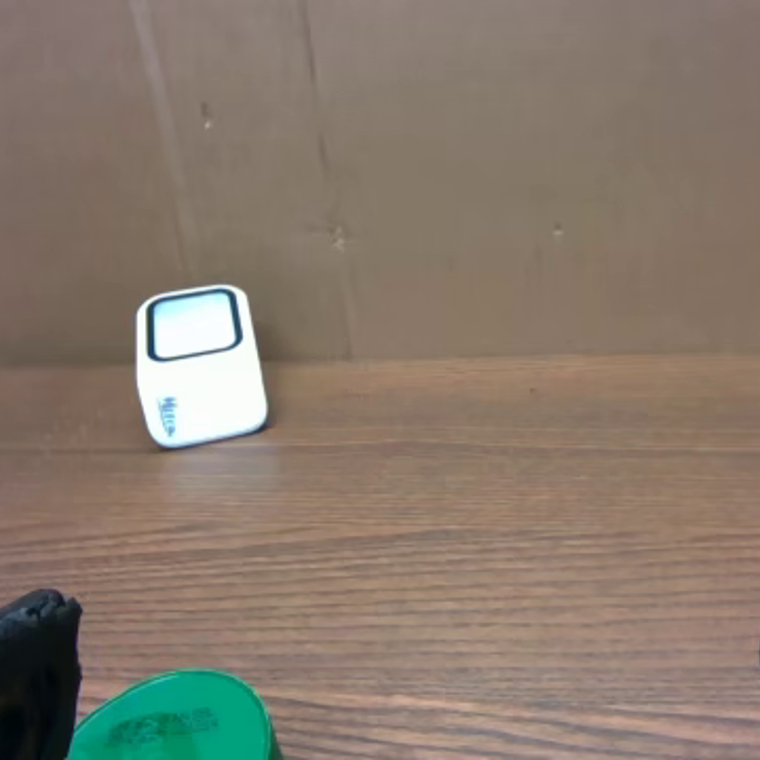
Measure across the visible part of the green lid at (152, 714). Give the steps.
Actual size ≈ 5.5 cm
Edge pixels: (91, 714), (267, 714)
Size in the image = 267 − 91 = 176 px
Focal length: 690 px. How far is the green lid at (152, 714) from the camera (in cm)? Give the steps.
Depth = focal length × actual size ÷ size in the image = 690 × 5.5 ÷ 176 = 21.6 cm
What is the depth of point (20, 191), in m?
0.634
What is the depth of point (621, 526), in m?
0.403
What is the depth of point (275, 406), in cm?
57.9
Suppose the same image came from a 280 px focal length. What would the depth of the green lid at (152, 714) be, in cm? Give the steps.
Depth = focal length × actual size ÷ size in the image = 280 × 5.5 ÷ 176 = 8.8 cm
